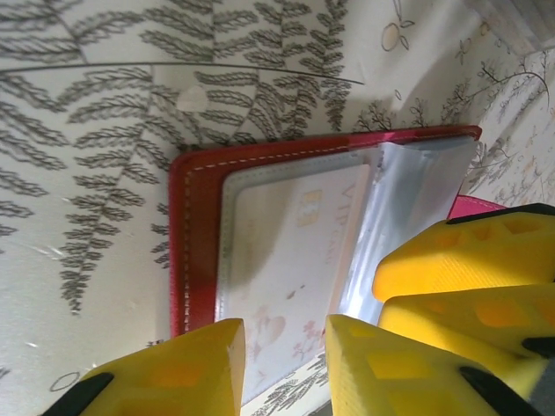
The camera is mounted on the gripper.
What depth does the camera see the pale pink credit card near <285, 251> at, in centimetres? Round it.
11cm
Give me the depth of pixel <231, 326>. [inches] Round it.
3in
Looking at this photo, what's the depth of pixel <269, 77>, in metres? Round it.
0.08m
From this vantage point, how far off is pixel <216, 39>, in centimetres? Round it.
7cm
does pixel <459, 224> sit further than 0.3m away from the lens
no
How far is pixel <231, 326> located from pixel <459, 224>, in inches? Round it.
4in
